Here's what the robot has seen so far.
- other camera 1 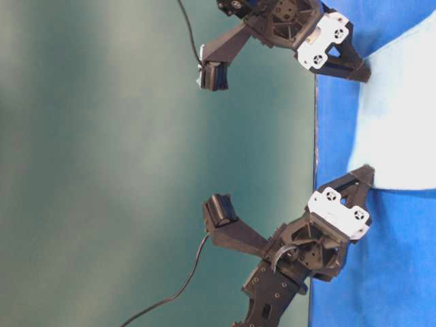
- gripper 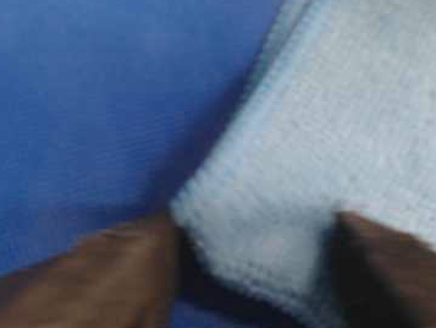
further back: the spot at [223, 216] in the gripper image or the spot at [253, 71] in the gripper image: spot at [253, 71] in the gripper image
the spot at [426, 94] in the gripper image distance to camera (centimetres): 17.4
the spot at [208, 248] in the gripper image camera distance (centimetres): 15.3
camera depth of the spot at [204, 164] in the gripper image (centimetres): 17.6
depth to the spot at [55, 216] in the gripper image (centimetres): 17.1
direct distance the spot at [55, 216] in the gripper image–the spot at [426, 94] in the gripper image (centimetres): 8.7
